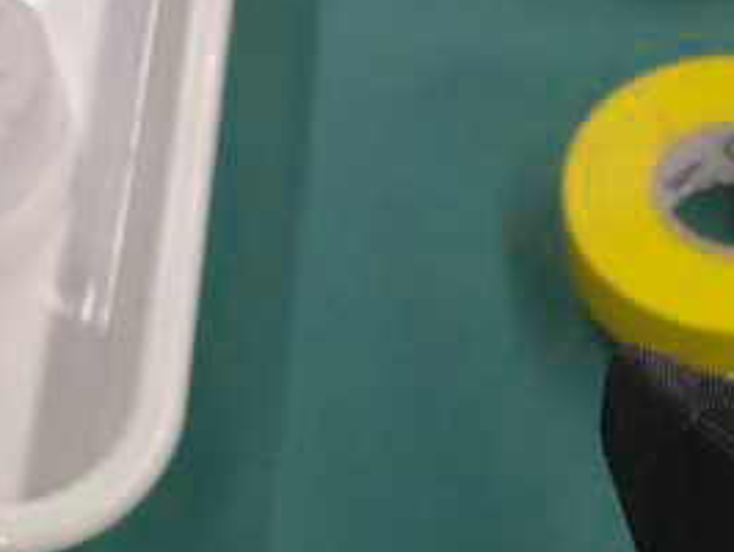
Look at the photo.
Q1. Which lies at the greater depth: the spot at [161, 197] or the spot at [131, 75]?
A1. The spot at [131, 75]

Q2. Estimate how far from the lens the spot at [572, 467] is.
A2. ~36.5 cm

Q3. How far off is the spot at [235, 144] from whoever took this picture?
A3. ~42.2 cm

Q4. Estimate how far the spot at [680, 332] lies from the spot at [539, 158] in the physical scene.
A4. ~6.6 cm

